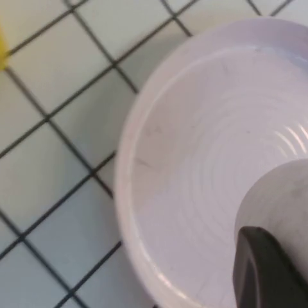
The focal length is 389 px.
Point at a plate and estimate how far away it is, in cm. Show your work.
Position in the image: (187, 154)
Opposite edges: (139, 276), (297, 24)
Apparent size = sqrt((297 - 139)^2 + (276 - 24)^2) = 297 px
Physical size ≈ 19.8 cm
Distance from the camera = focal length * physical size / apparent size = 389 * 19.8 / 297 = 25.9 cm
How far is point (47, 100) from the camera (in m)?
0.252
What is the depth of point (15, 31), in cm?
25.1
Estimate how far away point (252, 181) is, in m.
0.271
